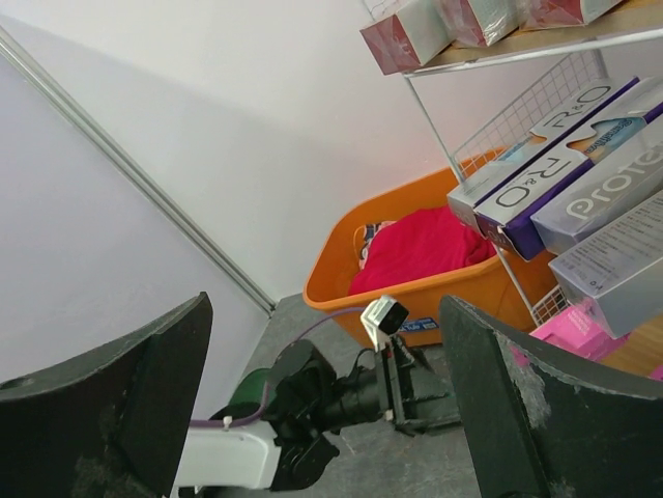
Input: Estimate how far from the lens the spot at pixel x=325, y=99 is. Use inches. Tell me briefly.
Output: Maybe 27.4 inches.
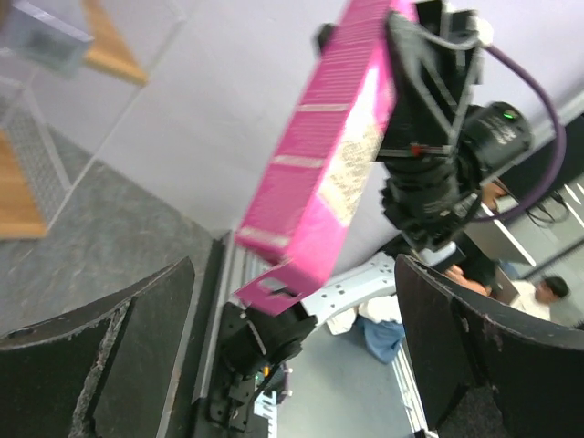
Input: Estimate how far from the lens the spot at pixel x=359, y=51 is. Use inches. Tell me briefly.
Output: Maybe 6.5 inches.
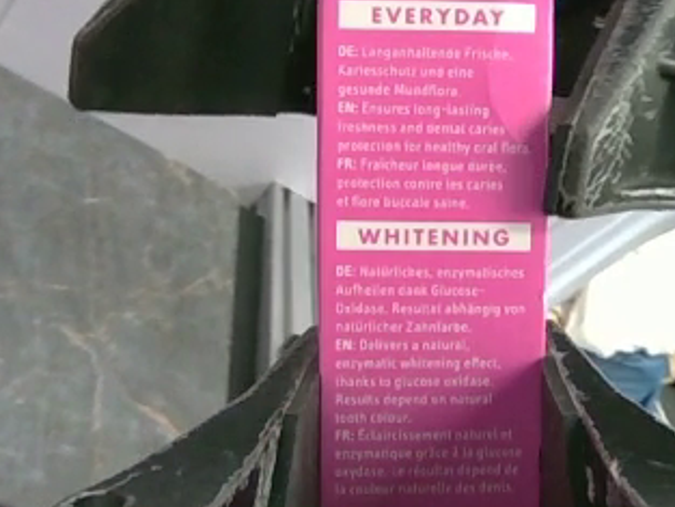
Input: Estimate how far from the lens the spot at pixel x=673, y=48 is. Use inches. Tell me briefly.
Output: Maybe 5.5 inches.
